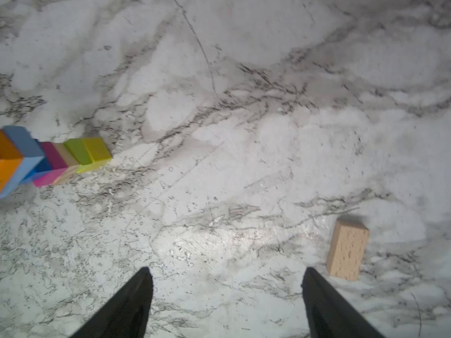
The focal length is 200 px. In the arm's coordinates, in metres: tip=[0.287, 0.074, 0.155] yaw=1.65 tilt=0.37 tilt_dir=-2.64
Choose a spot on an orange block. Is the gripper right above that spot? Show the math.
Orange block: pixel (10, 154)
Where the gripper would land: (245, 196)
Offset right in the picture ≈ -0.163 m
Offset up in the picture ≈ 0.053 m
Picture right, in the arm's axes = (cos(yaw), sin(yaw)) = (cos(1.65), sin(1.65)) = (-0.079, 0.997)
Picture up, in the arm's axes = (-sin(yaw), cos(yaw)) = (-0.997, -0.079)
Move = offset right · picture right + offset up · picture up = -0.163 · (-0.079, 0.997) + 0.053 · (-0.997, -0.079) = (-0.040, -0.167) m
New position = tip + move = (0.287, 0.074) + (-0.040, -0.167) = (0.247, -0.093) m
Distance to move = √((-0.040)² + (-0.167)²) = 0.172 m
Lined up (within 0.02 m)? 0.172 ≥ 0.02, so no
